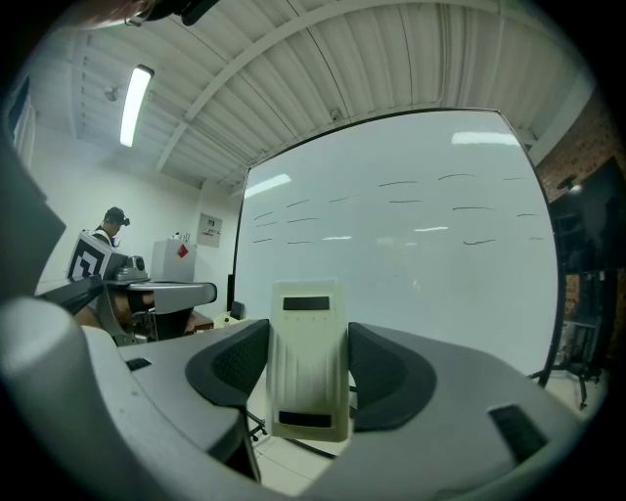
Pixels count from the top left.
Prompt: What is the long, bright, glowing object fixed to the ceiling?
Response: A ceiling light

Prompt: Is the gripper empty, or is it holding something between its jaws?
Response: The gripper is holding something between its jaws.

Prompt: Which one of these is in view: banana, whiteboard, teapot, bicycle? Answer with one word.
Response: Whiteboard

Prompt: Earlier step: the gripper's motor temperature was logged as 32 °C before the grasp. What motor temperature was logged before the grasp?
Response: The logged motor temperature was 32 °C.

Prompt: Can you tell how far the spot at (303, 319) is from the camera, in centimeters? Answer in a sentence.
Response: The camera sees the spot at (303, 319) at a depth of 8.8 cm.

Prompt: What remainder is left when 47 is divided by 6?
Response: The remainder is 5.

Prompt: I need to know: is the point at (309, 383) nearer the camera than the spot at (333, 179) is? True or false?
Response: True.

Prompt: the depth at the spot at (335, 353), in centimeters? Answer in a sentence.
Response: The spot at (335, 353) is at a depth of 7.7 cm.

